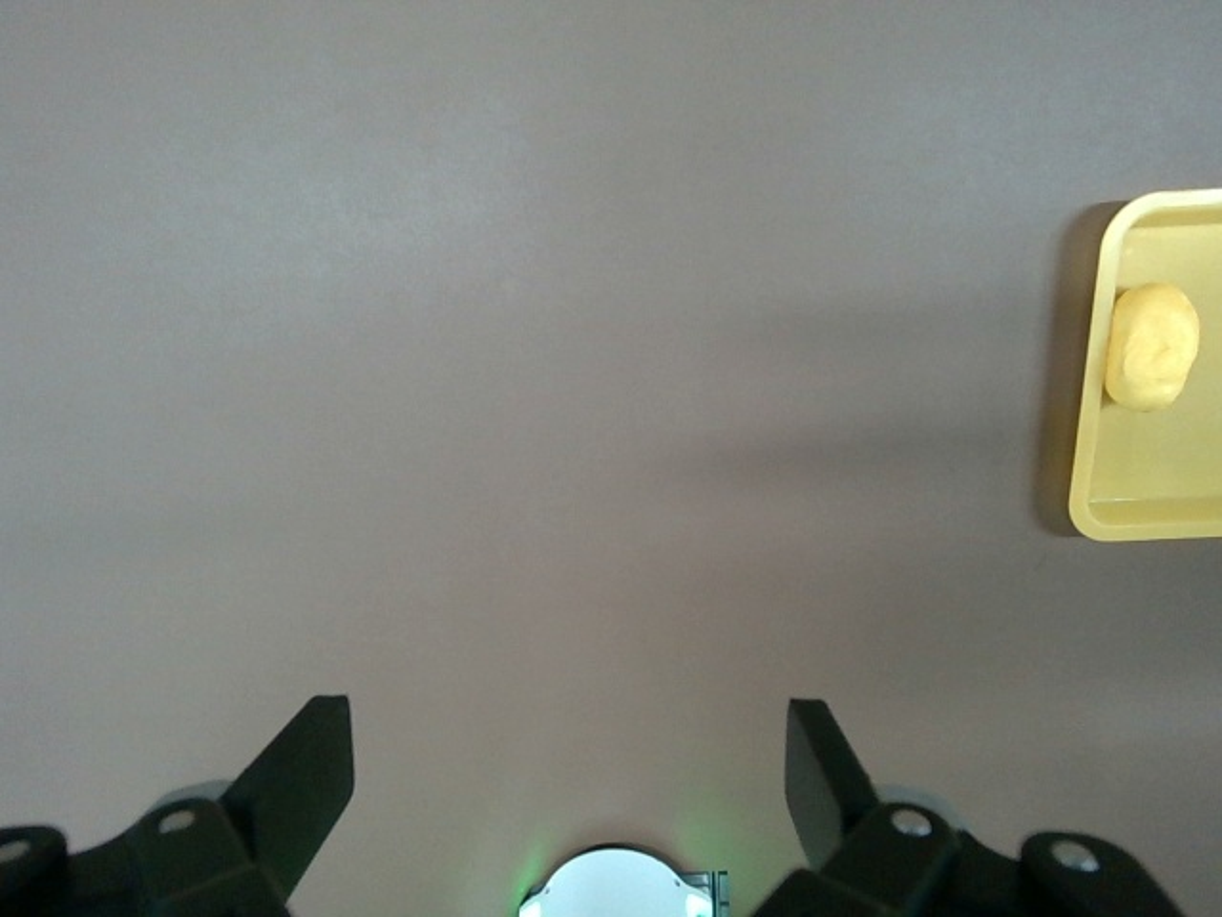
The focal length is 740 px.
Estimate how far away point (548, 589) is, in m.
0.61
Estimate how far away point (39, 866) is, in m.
0.10
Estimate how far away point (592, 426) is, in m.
0.57
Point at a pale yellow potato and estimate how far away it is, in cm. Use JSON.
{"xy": [1156, 325], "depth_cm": 52.6}
